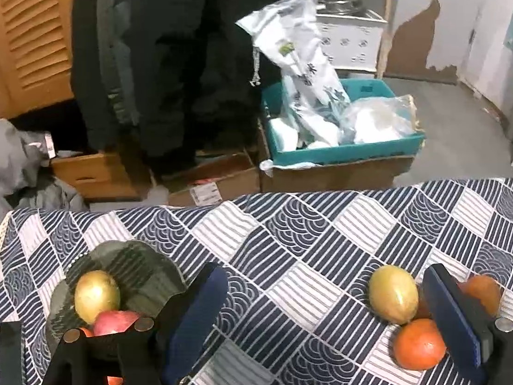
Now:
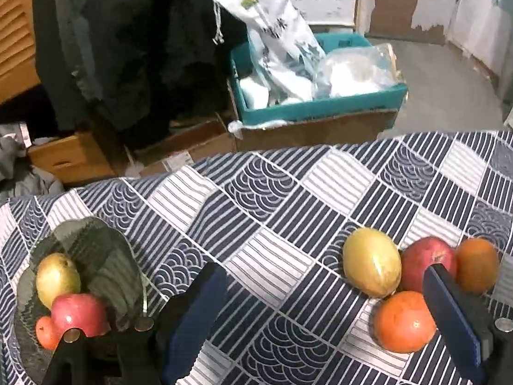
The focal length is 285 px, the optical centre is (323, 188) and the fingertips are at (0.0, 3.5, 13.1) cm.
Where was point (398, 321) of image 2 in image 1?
[414, 343]
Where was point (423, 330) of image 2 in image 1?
[436, 351]
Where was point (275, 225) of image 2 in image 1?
[309, 260]
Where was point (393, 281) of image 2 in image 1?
[411, 311]
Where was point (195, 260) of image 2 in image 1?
[240, 288]
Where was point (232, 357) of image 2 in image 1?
[273, 372]
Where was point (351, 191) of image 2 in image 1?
[376, 233]
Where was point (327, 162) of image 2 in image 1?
[355, 206]
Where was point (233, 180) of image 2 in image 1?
[272, 218]
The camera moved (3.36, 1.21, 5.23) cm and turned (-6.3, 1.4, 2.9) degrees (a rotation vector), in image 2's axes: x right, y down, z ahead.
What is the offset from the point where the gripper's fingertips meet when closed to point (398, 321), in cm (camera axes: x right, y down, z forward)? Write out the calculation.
Match in image 1: (414, 343)
Lens distortion: too large to triangulate
Estimated depth ~ 23.4 cm
Right of the camera ~ 6.9 cm
Down from the camera ~ 12.3 cm
Offset = (right, down, depth) - fingertips = (6.9, 12.3, 23.4) - (0.0, 3.5, 13.1) = (6.9, 8.8, 10.3) cm
If I closed now, would that point be between the fingertips? no
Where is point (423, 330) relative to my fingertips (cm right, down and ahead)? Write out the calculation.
Match in image 1: (436, 351)
Lens distortion: too large to triangulate
Estimated depth ~ 22.8 cm
Right of the camera ~ 9.3 cm
Down from the camera ~ 13.2 cm
Offset = (right, down, depth) - fingertips = (9.3, 13.2, 22.8) - (0.0, 3.5, 13.1) = (9.3, 9.7, 9.7) cm
If I closed now, would that point be between the fingertips? no
